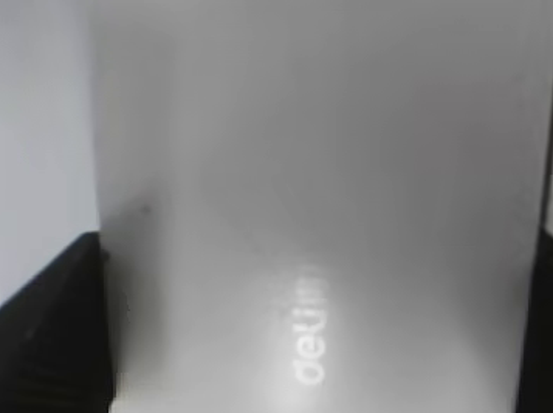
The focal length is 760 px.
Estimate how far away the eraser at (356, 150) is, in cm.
10.6
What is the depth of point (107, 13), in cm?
10.3
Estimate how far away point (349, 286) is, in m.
0.11
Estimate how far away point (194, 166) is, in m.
0.11
